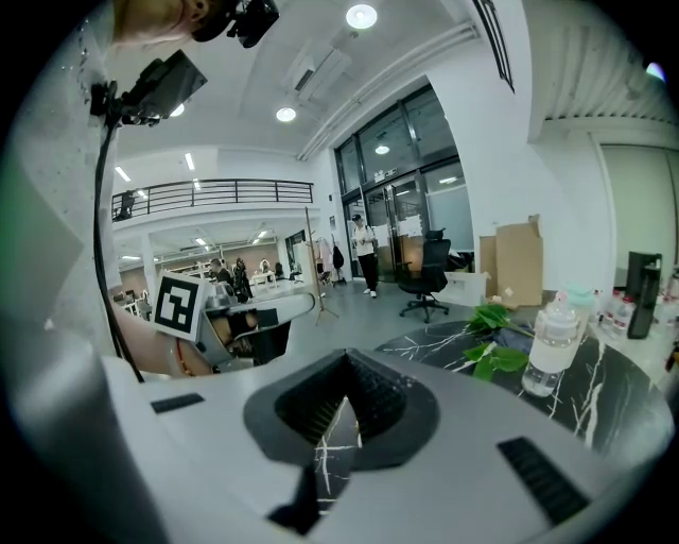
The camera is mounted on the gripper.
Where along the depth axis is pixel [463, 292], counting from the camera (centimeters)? 217.2 centimeters.
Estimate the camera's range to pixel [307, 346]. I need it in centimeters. It's about 178.0 centimeters away.
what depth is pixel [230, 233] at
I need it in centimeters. 439.0 centimeters, roughly.
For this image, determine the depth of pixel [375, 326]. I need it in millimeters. About 2049 millimeters from the camera.
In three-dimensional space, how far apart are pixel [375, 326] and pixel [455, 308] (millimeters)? Roughly 1297 millimeters in a straight line.
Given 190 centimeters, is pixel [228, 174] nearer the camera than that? Nope.
